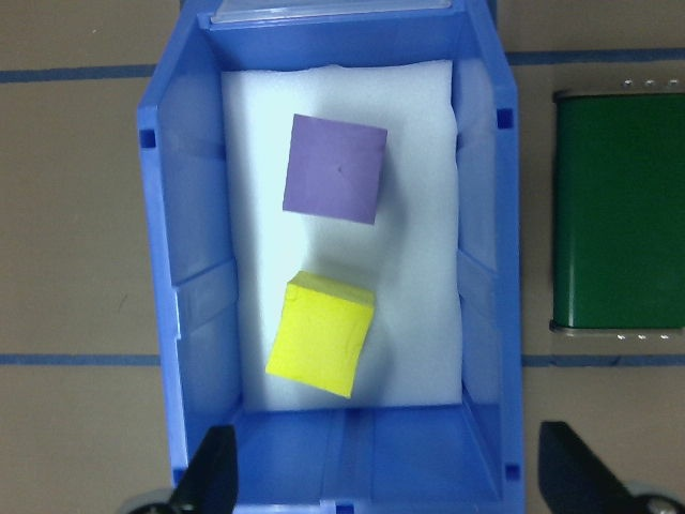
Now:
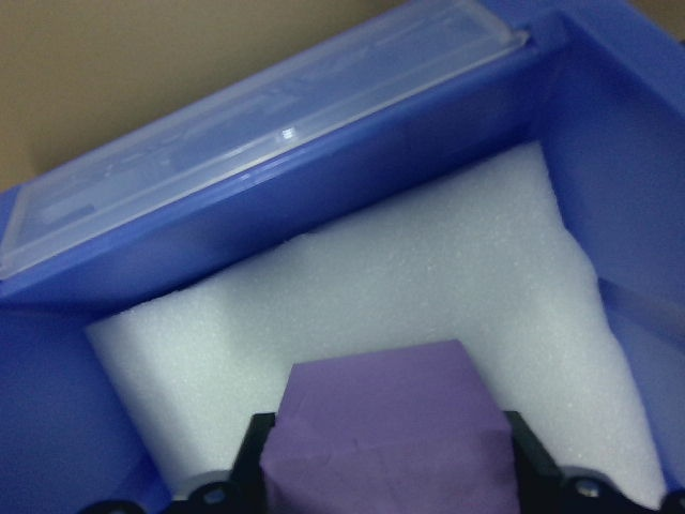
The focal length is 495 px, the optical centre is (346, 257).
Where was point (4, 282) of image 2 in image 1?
[213, 24]
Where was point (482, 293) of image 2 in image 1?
[406, 121]
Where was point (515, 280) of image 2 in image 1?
[423, 120]
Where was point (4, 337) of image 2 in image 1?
[202, 47]
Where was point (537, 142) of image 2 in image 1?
[451, 62]
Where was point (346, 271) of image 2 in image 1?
[350, 89]
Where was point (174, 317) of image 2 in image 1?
[264, 82]
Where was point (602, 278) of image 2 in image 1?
[459, 130]
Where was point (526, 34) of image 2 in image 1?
[450, 3]
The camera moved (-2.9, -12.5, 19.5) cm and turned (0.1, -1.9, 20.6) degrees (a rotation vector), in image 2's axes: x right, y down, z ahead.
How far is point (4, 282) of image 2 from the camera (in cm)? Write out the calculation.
Same point in image 1: (213, 24)
Lens distortion: small
Without the rotation = (213, 24) rotated by (-0.1, 1.9, -20.6) degrees = (158, 86)
Disparity in y = 86 - 282 = -196 px
Pixels from centre = 86 - 257 = -171 px
Depth = (focal length · move down - pixels from centre · move ahead) / disparity = (495 · (-12.5) - (-171) · 19.5) / (-196) = (-6187.5 - (-3334.5)) / (-196) = -2853 / (-196) = 14.6 cm
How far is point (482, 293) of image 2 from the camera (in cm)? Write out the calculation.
Same point in image 1: (406, 121)
Lens distortion: small
Without the rotation = (406, 121) rotated by (-0.1, 1.9, -20.6) degrees = (371, 106)
Disparity in y = 106 - 293 = -187 px
Pixels from centre = 106 - 257 = -151 px
Depth = (focal length · move down - pixels from centre · move ahead) / disparity = (495 · (-12.5) - (-151) · 19.5) / (-187) = (-6187.5 - (-2944.5)) / (-187) = -3243 / (-187) = 17.3 cm
